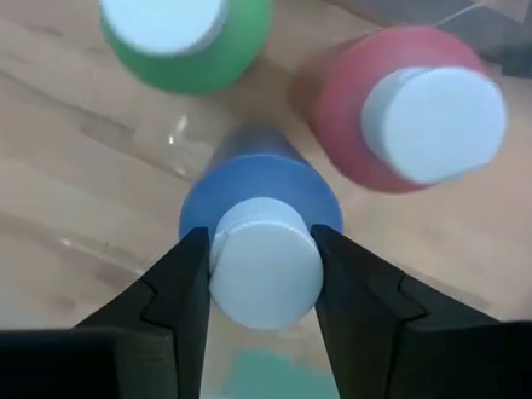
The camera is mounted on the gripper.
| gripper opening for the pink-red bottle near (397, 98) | 4.9 cm |
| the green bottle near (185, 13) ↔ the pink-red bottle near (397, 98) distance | 5.1 cm |
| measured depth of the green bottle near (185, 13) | 8.7 cm |
